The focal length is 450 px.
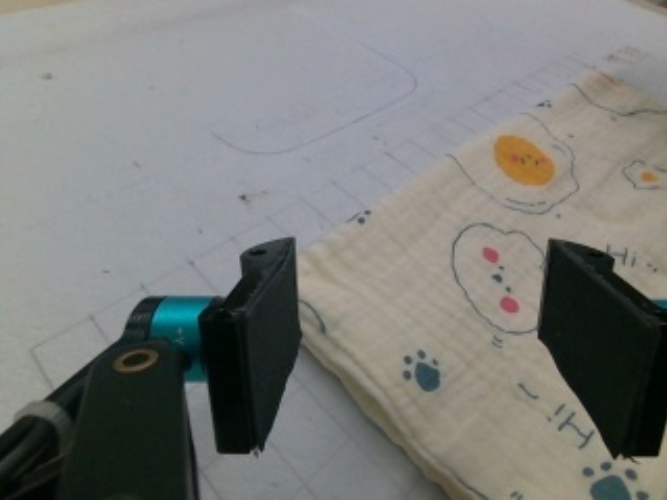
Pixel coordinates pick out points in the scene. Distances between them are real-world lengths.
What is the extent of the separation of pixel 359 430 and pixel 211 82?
226 mm

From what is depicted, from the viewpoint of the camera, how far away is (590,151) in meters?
0.25

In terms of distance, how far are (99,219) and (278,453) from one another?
12.8 cm

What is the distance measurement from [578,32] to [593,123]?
17.5cm

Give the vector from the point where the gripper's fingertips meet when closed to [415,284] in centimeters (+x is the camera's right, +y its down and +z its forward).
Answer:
(1.3, 0.7, 7.2)

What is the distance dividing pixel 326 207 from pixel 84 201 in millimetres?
106

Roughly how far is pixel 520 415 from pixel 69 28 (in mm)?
356

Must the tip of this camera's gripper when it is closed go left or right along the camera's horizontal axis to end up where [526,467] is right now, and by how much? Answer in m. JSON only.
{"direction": "right", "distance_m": 0.042}

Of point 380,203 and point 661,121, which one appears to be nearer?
point 380,203

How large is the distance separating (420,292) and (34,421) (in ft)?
0.46

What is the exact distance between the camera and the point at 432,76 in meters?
0.31

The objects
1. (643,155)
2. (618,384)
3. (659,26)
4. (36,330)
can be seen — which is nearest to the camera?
(618,384)

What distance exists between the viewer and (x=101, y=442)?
5.4 cm

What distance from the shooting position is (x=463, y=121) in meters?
0.27

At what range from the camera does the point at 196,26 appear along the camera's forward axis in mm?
333

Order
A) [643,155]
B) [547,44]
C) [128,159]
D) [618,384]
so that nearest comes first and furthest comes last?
[618,384] → [128,159] → [643,155] → [547,44]

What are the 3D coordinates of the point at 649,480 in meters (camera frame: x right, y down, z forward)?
(0.104, 0.076, 0.138)

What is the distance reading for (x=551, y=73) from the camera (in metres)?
0.32

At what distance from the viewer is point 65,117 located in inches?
9.86

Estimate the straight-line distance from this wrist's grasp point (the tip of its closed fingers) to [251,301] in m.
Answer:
0.05

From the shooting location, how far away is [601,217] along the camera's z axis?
0.22 metres

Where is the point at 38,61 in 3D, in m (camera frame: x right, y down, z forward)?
(-0.175, -0.112, 0.286)

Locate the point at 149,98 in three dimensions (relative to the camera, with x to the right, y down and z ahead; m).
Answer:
(-0.103, -0.085, 0.266)

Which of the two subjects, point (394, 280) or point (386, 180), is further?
point (386, 180)

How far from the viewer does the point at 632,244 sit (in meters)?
0.21

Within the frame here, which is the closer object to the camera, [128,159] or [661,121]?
[128,159]

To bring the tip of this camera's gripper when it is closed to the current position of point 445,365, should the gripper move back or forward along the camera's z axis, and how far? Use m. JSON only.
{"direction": "forward", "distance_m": 0.050}
